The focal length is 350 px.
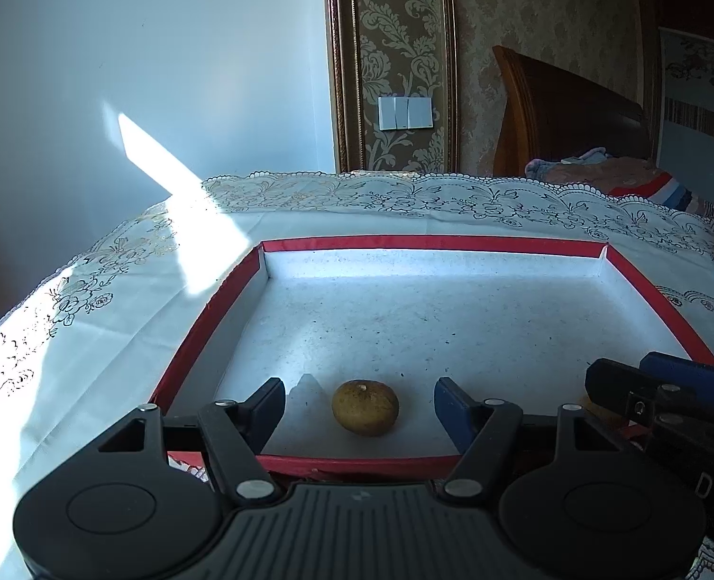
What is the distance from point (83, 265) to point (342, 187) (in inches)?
15.76

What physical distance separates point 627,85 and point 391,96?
2.029 meters

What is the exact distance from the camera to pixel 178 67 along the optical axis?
60.4cm

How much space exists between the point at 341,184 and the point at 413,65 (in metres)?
0.521

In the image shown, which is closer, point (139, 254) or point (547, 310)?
point (547, 310)

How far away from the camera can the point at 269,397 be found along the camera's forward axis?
12.3 cm

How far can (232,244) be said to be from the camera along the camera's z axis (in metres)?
0.375

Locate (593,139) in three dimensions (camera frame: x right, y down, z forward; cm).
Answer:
(109.0, -70.5, 126.6)

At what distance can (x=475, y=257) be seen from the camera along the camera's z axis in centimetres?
28.1

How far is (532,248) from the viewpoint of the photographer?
0.899 ft

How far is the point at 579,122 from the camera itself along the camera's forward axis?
46.35 inches

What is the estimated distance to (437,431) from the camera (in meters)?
0.164

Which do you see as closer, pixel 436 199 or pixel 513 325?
pixel 513 325

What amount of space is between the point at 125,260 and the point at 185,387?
294 millimetres

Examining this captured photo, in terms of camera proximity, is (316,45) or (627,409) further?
(316,45)

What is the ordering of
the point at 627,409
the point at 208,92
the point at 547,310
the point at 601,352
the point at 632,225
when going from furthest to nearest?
the point at 208,92 → the point at 632,225 → the point at 547,310 → the point at 601,352 → the point at 627,409

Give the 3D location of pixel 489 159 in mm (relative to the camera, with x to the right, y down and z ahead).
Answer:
(467, -467, 1141)

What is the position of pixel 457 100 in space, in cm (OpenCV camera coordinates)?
(29.4, -56.3, 91.3)

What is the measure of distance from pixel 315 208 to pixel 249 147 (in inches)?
17.56

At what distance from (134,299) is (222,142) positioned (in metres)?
0.588

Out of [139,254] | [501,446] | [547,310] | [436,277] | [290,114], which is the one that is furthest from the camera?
[290,114]

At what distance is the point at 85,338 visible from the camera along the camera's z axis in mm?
235

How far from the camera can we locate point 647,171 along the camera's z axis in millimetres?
1212
